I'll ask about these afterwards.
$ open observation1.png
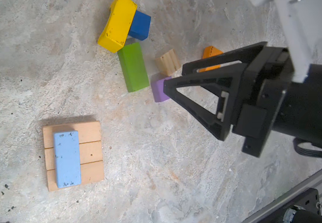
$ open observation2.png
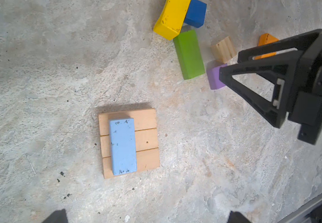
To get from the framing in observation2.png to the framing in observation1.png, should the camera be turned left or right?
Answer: right
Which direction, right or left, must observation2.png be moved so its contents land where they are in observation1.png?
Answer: left
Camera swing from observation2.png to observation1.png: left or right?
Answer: right
